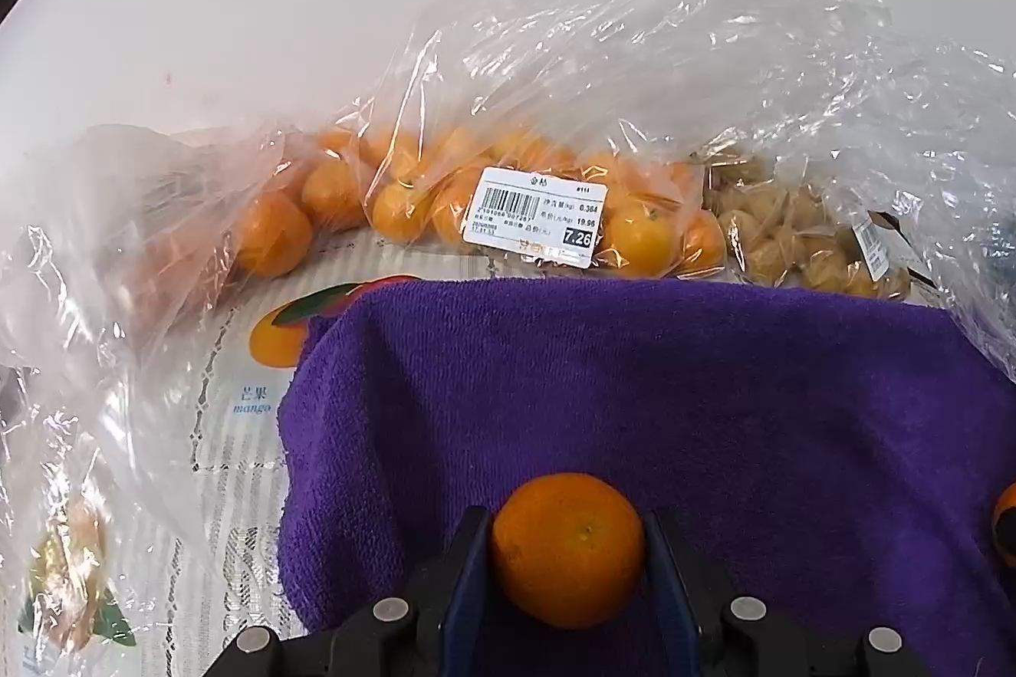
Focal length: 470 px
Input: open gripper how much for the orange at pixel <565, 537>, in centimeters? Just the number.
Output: 3.7
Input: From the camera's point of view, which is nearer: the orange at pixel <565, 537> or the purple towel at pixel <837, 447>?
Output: orange
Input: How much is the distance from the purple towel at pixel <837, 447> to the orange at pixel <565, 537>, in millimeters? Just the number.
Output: 123
